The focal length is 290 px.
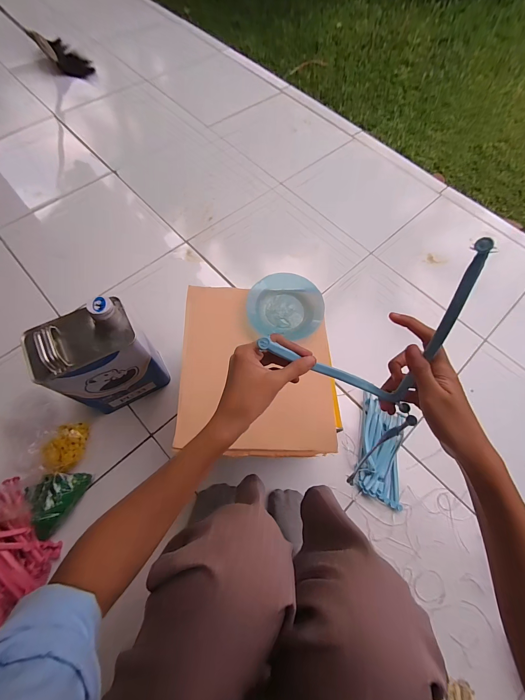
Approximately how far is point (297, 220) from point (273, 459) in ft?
2.432

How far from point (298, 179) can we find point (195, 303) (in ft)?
2.555

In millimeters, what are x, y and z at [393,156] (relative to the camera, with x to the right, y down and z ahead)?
(474, -701, 1063)

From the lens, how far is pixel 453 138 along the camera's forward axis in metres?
1.439

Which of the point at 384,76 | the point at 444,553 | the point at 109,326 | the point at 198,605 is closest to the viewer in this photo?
the point at 198,605

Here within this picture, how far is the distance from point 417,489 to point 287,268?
68.3 centimetres

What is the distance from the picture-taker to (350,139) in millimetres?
1079

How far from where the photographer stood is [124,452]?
0.657 metres

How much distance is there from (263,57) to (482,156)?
123.3 centimetres

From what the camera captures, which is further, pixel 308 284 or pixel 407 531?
pixel 407 531

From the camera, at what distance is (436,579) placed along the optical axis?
0.562m

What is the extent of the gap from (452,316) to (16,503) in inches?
30.33

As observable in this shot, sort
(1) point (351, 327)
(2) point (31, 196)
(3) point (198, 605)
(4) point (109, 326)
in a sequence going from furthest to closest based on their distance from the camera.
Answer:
(2) point (31, 196), (1) point (351, 327), (4) point (109, 326), (3) point (198, 605)

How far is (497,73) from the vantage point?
1.663m

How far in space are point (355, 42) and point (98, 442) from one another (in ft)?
7.655

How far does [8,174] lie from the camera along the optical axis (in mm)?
1183

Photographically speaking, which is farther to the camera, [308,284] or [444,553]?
[444,553]

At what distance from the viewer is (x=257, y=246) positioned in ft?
3.101

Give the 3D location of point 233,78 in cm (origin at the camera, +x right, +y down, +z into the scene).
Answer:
(-12.4, -115.6, 124.7)

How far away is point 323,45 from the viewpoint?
1.624 meters

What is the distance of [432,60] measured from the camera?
1.641m

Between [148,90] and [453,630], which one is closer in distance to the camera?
[453,630]

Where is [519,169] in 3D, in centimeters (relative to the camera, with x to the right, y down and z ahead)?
(118.4, -83.3, 135.2)
